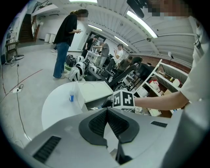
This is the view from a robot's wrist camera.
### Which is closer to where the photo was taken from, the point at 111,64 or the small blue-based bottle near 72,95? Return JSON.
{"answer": "small blue-based bottle near 72,95"}

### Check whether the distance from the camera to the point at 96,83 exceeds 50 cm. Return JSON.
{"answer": false}

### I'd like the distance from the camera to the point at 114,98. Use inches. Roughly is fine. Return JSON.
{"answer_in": 8}

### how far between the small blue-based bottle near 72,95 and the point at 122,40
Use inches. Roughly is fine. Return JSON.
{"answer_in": 160}

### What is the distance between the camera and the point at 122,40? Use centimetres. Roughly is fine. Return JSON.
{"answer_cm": 265}

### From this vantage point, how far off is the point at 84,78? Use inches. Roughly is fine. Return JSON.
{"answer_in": 32}

